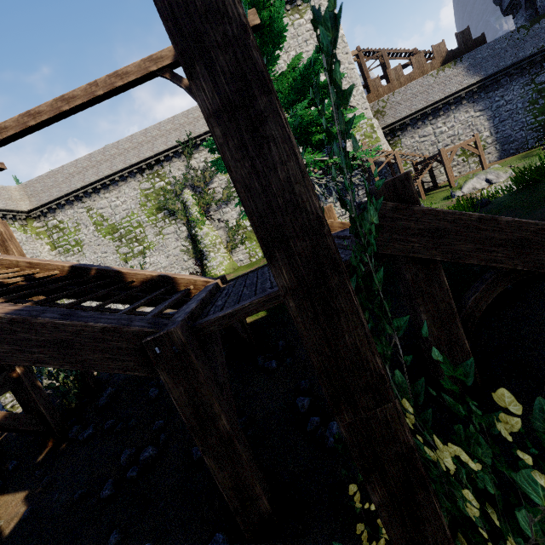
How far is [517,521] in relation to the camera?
135 cm

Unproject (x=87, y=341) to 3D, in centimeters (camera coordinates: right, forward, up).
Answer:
(-187, 275, -69)

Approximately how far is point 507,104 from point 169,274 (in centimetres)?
3448

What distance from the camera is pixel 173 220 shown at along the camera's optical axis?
28516mm

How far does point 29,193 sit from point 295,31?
29.5 metres

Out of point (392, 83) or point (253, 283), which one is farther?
point (392, 83)

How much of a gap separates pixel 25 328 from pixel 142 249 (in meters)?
28.6

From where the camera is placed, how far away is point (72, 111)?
21.3 ft

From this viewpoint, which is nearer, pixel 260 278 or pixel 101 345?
pixel 101 345

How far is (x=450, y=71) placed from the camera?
25.0m

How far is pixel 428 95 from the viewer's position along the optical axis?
84.5 feet

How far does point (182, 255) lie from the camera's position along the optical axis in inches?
1144

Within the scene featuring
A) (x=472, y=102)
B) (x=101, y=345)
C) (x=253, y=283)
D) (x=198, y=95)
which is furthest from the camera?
(x=472, y=102)

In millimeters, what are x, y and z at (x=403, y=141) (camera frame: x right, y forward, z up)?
(13191, 27500, 13191)

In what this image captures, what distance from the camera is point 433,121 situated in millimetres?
26594

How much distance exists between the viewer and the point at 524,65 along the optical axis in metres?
24.0

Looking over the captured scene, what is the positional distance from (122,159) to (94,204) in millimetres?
5469

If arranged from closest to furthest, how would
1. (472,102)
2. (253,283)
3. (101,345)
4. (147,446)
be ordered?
(101,345)
(253,283)
(147,446)
(472,102)

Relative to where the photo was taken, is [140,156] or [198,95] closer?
[198,95]

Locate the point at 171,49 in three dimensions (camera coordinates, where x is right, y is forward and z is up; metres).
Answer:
(-2.33, 6.29, 5.14)

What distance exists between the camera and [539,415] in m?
1.00

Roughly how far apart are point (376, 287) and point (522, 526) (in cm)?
125

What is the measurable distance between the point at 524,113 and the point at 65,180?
145ft
